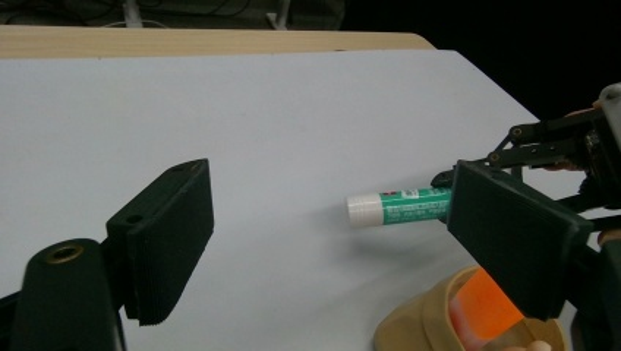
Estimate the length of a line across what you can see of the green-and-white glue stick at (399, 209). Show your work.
Real size ≈ 2.4 cm
Edge pixels: (398, 190), (401, 222)
Size in pixels = √((401 - 398)² + (222 - 190)²) = 32 px
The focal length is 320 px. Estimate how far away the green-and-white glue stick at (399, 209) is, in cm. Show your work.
Distance from the camera = focal length × real size / size in pixels = 320 × 2.4 / 32 = 24.0 cm
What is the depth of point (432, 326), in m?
0.168
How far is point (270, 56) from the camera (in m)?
0.423
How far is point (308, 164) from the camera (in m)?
0.315
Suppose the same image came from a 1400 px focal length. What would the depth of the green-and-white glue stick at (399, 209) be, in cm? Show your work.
Distance from the camera = focal length × real size / size in pixels = 1400 × 2.4 / 32 = 105.0 cm
